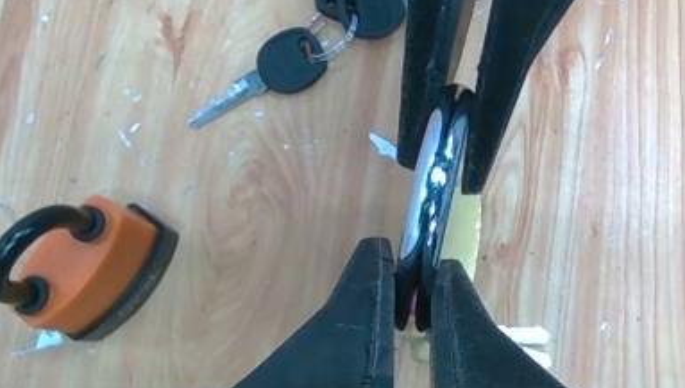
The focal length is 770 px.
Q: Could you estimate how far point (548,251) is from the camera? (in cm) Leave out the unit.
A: 25.5
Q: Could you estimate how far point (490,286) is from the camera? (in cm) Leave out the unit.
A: 25.6
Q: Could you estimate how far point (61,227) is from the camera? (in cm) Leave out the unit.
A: 22.1
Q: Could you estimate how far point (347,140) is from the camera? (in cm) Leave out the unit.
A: 27.5
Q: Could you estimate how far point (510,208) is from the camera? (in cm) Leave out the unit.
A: 26.0
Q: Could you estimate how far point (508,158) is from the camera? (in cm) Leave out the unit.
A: 26.4
